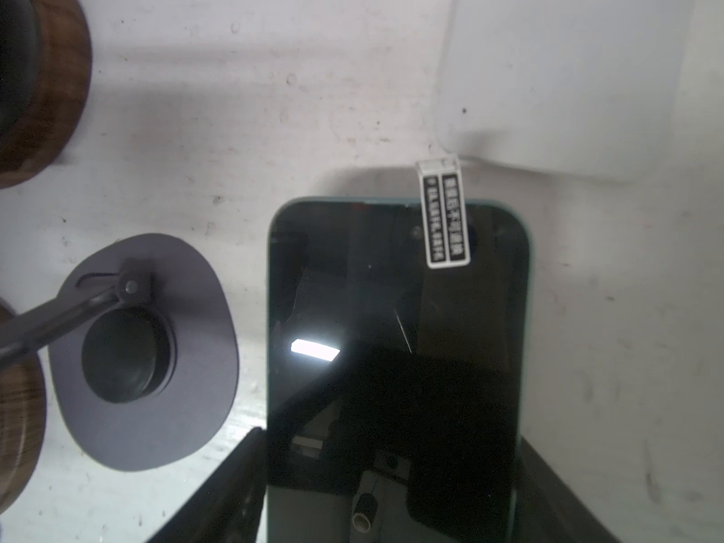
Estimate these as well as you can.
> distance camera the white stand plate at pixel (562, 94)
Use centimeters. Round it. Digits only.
9
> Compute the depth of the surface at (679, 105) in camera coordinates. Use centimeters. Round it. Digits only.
8
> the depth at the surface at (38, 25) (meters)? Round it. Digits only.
0.13
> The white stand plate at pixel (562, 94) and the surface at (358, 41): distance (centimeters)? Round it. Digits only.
7
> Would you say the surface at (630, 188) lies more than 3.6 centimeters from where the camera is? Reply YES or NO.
YES.
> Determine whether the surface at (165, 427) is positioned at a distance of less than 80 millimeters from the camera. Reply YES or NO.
NO.
